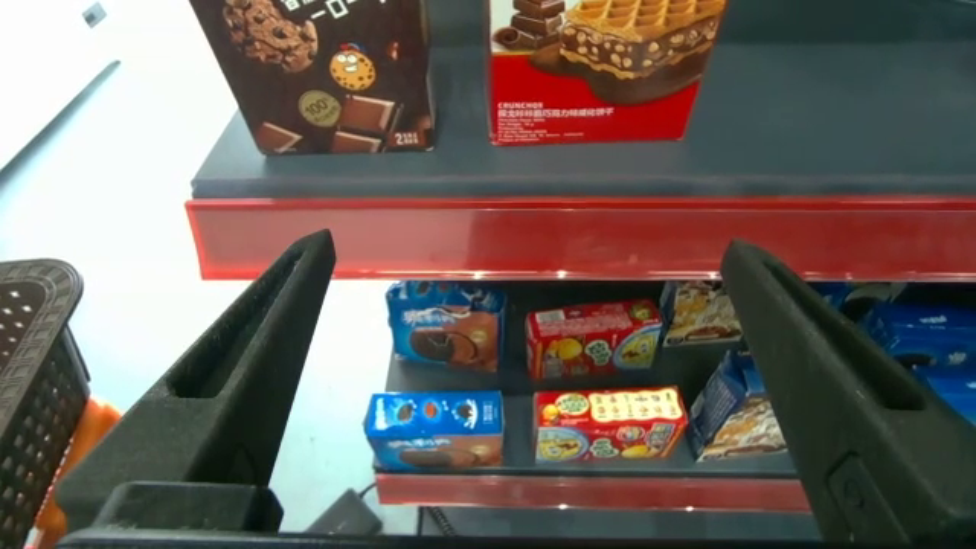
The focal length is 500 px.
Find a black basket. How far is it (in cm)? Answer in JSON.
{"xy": [31, 380], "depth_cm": 23.9}
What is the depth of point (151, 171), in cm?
184.1
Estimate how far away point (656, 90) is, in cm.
22.3
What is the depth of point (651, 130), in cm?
23.9
